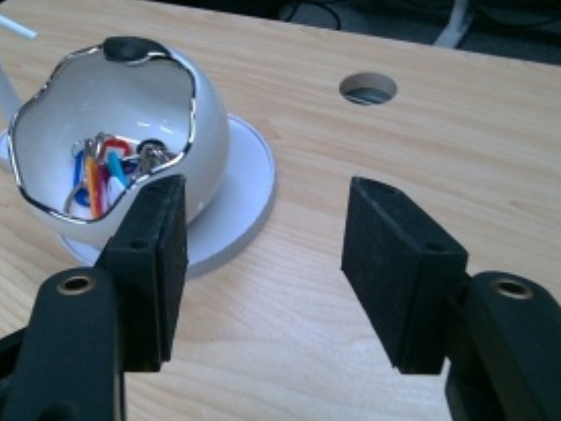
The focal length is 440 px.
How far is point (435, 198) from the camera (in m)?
0.304
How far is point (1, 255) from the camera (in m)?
0.323
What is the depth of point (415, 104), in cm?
37.0
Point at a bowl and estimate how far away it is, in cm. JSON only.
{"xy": [118, 127], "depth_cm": 32.5}
